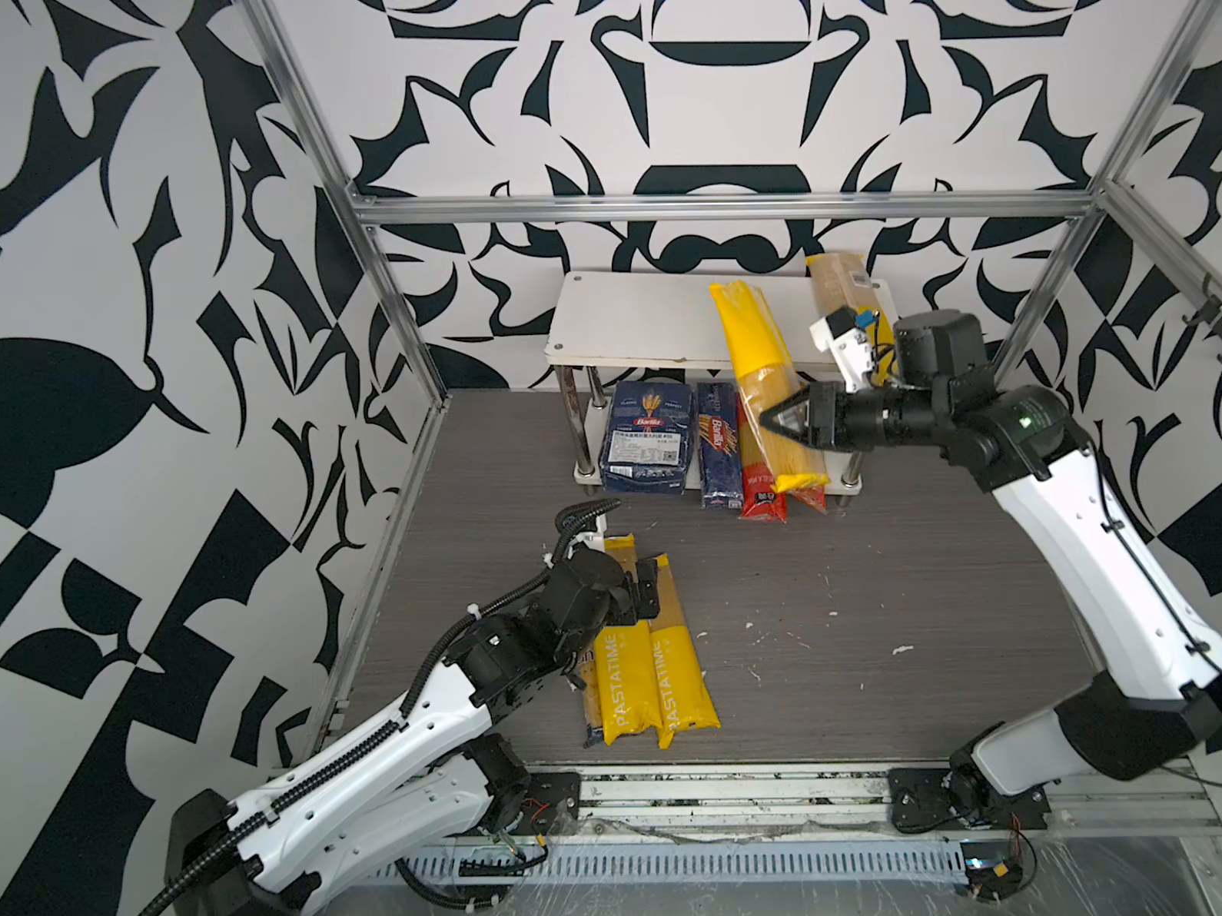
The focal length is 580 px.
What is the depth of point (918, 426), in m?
0.529
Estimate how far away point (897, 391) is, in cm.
55.1
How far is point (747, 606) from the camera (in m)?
0.933
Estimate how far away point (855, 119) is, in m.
0.862
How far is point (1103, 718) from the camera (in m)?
0.446
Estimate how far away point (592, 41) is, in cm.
78.4
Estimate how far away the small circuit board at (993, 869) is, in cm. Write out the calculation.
True size ≈ 6.7 cm
Edge pixels: (964, 869), (1022, 869)
Size in the image = 1022 − 964 = 58 px
Distance = focal length × true size ÷ size in the image = 580 × 6.7 ÷ 58 = 67.0 cm
